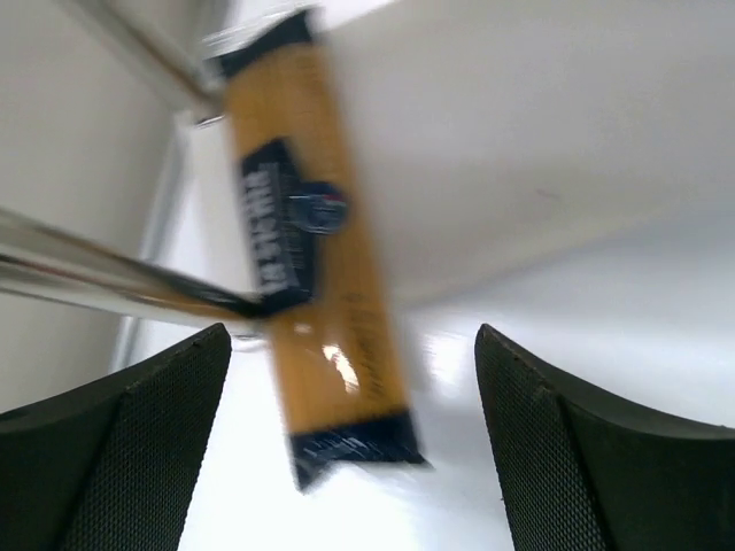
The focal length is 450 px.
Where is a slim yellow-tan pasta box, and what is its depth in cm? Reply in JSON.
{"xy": [338, 366], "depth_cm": 24.8}
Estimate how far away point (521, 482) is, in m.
0.102
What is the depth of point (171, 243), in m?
0.393
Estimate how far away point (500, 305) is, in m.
0.311
